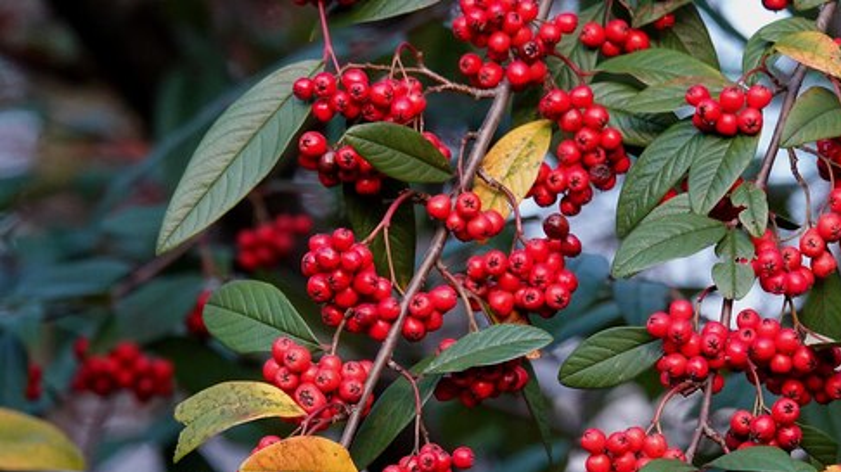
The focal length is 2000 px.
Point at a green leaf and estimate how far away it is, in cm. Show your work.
Position in the image: (236, 154)
Edges: (158, 251), (312, 59)
Span in the image = √((312 − 158)² + (251 − 59)²) = 246 px
Physical span ≈ 7.3 cm
Depth = focal length × physical span ÷ span in the image = 2000 × 7.3 ÷ 246 = 59.3 cm
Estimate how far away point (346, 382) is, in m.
0.551
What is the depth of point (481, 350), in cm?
54.7
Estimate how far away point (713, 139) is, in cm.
58.1
